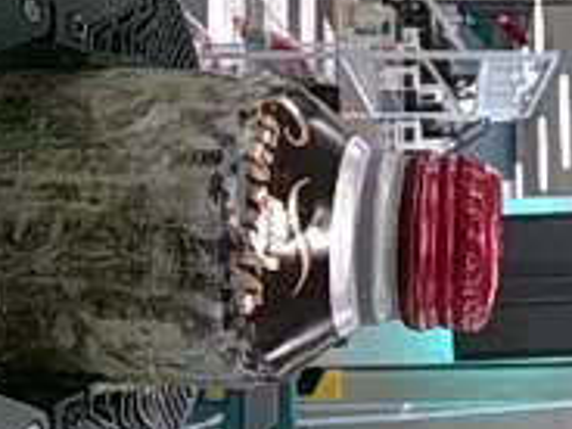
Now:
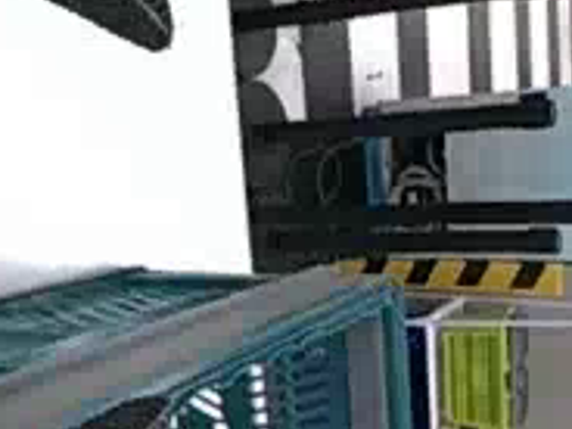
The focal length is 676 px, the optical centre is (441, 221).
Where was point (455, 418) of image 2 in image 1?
out of view
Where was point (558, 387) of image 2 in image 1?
out of view
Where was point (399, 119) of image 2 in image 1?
hidden
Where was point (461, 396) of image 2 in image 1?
out of view
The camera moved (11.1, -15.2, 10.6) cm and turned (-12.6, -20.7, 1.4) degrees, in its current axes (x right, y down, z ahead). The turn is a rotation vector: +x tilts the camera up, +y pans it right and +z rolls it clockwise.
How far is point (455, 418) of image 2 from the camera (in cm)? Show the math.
In image 1: out of view, so can't triangulate
Depth ≈ 202.2 cm
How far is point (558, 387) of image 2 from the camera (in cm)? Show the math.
In image 1: out of view, so can't triangulate
Depth ≈ 224.9 cm
